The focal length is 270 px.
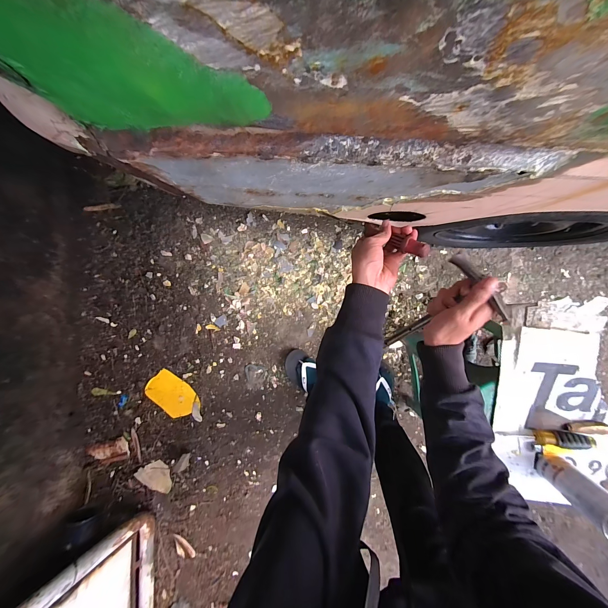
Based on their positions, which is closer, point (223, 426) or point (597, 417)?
point (597, 417)

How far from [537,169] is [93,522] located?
5.288 feet

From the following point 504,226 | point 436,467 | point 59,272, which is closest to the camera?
point 436,467

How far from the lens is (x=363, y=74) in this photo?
0.542 ft

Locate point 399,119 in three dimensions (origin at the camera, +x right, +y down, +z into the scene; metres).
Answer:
(0.076, -0.147, 0.212)

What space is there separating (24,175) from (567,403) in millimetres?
1666

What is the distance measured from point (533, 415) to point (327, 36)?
0.781 m

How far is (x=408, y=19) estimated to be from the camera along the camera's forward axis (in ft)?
0.418

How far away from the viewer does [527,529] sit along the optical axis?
29.7 centimetres

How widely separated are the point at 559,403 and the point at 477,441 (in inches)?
16.56

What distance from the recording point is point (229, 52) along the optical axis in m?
0.155

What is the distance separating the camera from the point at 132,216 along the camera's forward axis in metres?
1.053

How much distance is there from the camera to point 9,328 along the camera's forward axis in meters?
0.836

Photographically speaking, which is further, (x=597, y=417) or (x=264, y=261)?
(x=264, y=261)

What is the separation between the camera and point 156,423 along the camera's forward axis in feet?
3.585

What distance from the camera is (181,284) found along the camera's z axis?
1.051m

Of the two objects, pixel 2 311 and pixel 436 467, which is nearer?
pixel 436 467

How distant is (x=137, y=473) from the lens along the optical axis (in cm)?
107.3

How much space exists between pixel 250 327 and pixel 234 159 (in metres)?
0.804

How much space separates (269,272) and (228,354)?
36.4cm

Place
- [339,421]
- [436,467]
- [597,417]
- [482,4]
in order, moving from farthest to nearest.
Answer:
1. [597,417]
2. [436,467]
3. [339,421]
4. [482,4]

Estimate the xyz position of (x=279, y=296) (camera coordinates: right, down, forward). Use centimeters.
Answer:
(-9.7, -3.0, 104.4)

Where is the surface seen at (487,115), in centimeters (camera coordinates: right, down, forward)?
(13.7, -14.1, 19.9)
